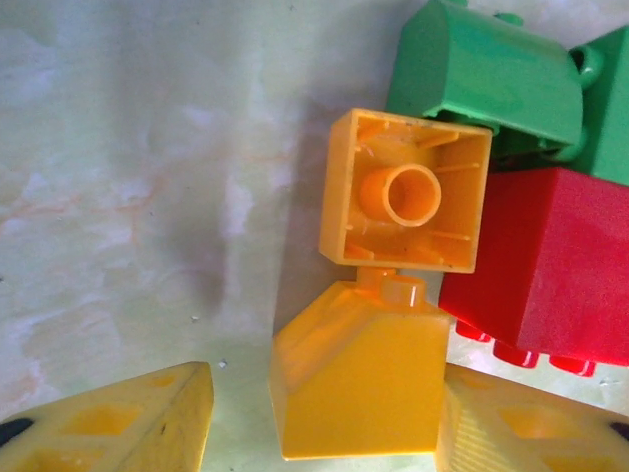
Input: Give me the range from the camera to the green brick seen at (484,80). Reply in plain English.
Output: It's about 7.5 cm away.
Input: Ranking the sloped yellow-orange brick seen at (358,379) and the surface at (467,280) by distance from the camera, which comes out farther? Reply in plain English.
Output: The surface at (467,280), by depth.
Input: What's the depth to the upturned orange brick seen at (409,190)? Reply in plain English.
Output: The upturned orange brick seen at (409,190) sits about 9.2 cm away.
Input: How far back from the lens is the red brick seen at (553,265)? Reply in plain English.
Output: It's roughly 8.1 cm from the lens.
